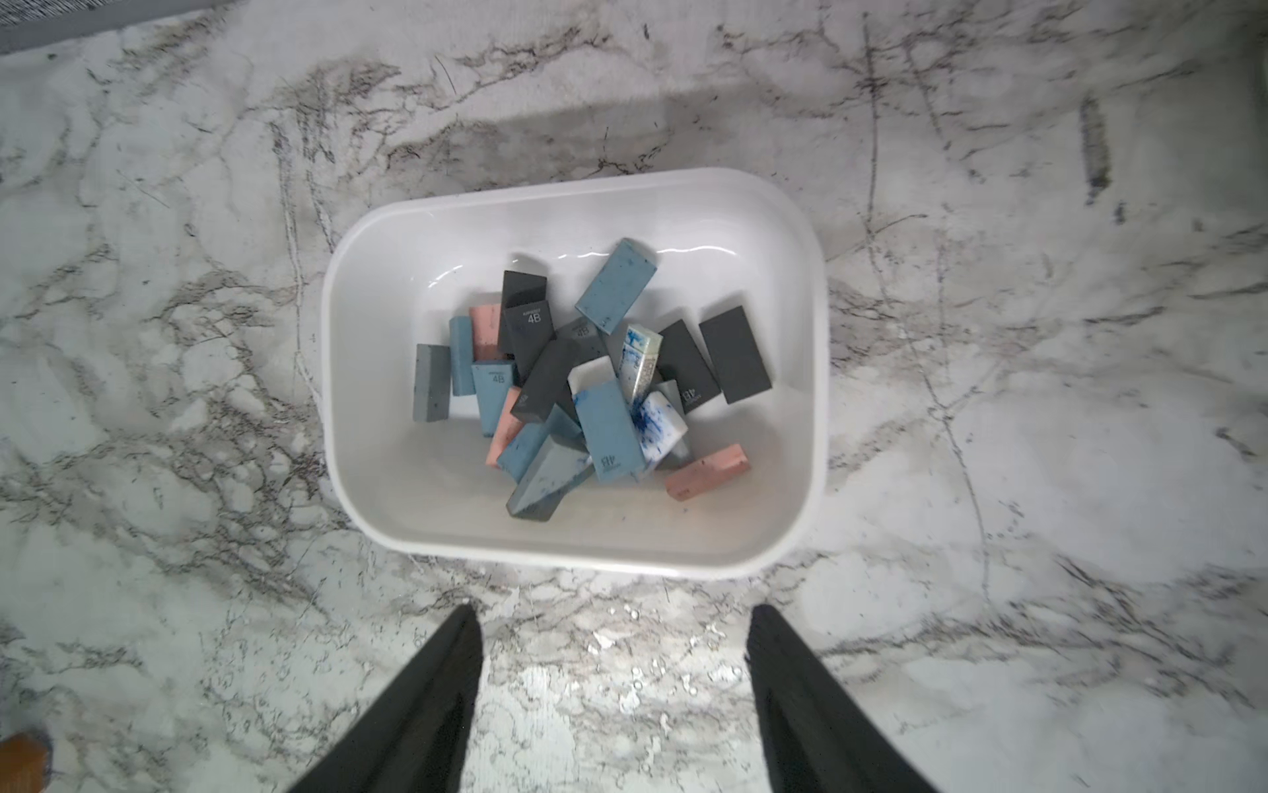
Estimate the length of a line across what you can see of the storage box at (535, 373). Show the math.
Actual size ~ 25.3 cm
Edges: (321, 373), (829, 373)
Apparent size = 829 - 321 = 508 px
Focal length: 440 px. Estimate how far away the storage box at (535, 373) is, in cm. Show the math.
Distance = focal length * actual size / apparent size = 440 * 25.3 / 508 = 21.9 cm
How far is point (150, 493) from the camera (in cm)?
35.7
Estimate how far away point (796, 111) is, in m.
0.24
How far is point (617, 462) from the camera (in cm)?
22.9
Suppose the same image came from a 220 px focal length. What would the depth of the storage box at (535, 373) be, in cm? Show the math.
Distance = focal length * actual size / apparent size = 220 * 25.3 / 508 = 11.0 cm
